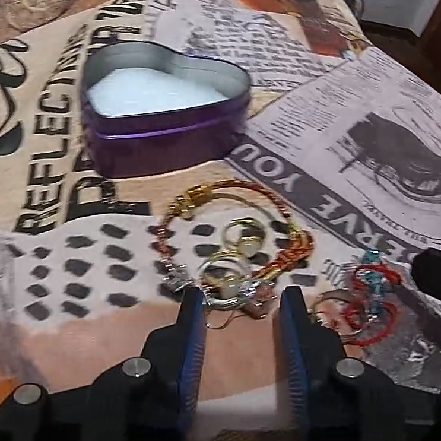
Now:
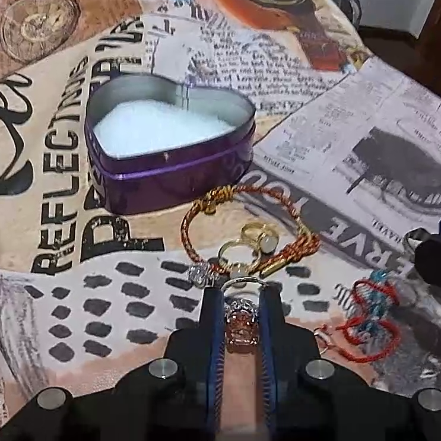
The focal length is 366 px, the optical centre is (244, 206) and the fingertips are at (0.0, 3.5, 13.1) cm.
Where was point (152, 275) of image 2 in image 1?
[136, 238]
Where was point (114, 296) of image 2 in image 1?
[96, 258]
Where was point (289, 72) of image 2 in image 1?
[288, 53]
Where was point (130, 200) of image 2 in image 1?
[119, 163]
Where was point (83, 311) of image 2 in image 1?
[64, 271]
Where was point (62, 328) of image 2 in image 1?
[40, 288]
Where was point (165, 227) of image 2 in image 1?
[153, 191]
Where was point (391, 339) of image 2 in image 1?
[389, 324]
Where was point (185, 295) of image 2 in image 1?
[169, 261]
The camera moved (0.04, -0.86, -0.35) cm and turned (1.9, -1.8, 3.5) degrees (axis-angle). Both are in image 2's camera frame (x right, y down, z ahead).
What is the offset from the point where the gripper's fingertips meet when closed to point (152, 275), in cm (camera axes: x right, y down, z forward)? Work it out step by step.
Same point in image 1: (136, 238)
Lens distortion: small
Corrected for the turn = (136, 238) rotated by (-1.9, 1.8, -3.5) degrees = (151, 256)
Shift in y = 256 - 275 = -19 px
Pixels from centre = 256 - 206 = 50 px
Depth = (focal length · move down - pixels from centre · move ahead) / shift = (366 · (-0.86) - 50 · (-0.35)) / (-19) = (-314.76 - (-17.5)) / (-19) = -297.26 / (-19) = 15.6 cm
Right of the camera ≈ -4.1 cm
Down from the camera ≈ 3.0 cm
Offset = (right, down, depth) - fingertips = (-4.1, 3.0, 15.6) - (0.0, 3.5, 13.1) = (-4.1, -0.5, 2.5) cm
Is that point where the fingertips would close? no
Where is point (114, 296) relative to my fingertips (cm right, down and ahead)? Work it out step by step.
Same point in image 1: (96, 258)
Lens distortion: too large to triangulate
Depth by eye ≈ 13.9 cm
Right of the camera ≈ -5.3 cm
Down from the camera ≈ 3.6 cm
Offset = (right, down, depth) - fingertips = (-5.3, 3.6, 13.9) - (0.0, 3.5, 13.1) = (-5.3, 0.1, 0.8) cm
Is that point where the fingertips would close? no
